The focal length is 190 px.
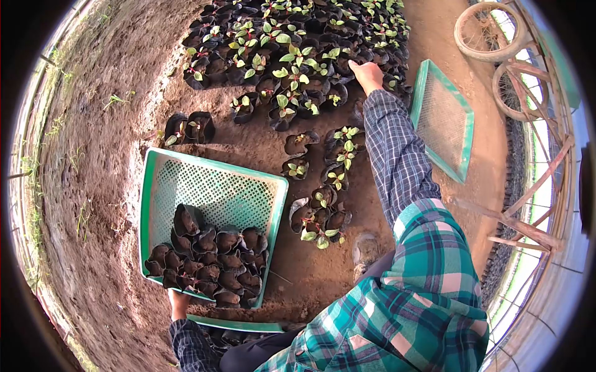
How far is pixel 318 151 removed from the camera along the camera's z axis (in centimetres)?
55.3

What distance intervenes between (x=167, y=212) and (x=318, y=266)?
1.695 ft

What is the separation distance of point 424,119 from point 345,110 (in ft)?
1.20

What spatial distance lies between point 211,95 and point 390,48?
0.69m

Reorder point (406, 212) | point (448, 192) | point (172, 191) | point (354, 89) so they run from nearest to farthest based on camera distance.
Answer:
point (406, 212) → point (172, 191) → point (354, 89) → point (448, 192)

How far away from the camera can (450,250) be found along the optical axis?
0.486ft

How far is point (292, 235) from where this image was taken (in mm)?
579

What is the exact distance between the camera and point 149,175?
1.411 feet

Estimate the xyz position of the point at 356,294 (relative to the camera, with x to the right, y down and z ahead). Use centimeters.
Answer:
(7.3, 13.7, 22.1)

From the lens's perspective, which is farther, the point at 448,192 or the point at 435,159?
the point at 448,192

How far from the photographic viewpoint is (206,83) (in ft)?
1.41

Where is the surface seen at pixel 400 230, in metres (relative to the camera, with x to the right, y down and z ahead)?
(0.127, 0.051, 0.221)

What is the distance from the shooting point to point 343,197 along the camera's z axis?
0.59 m

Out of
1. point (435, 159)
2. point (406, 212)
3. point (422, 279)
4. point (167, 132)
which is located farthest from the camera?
point (435, 159)

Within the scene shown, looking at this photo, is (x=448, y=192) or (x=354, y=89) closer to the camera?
(x=354, y=89)

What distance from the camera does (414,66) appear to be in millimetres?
666

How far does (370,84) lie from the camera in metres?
0.40

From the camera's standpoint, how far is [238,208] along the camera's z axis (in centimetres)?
52.3

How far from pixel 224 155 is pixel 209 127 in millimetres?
93

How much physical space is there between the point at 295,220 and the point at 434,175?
676 millimetres

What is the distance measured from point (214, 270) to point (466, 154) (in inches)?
47.19

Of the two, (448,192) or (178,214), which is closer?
(178,214)

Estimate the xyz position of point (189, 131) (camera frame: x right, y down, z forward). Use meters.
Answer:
(-0.288, -0.154, 0.414)
